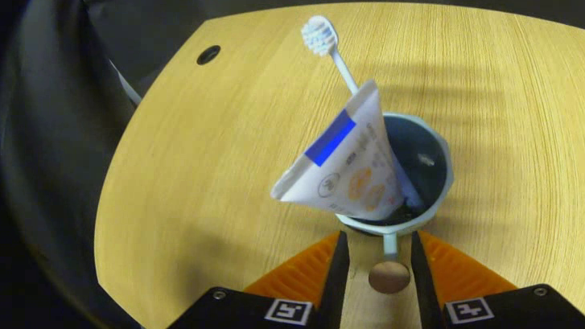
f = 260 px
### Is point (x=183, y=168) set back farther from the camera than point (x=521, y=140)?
yes

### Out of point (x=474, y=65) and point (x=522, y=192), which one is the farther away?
point (x=474, y=65)

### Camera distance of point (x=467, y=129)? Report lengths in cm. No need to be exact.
21 cm

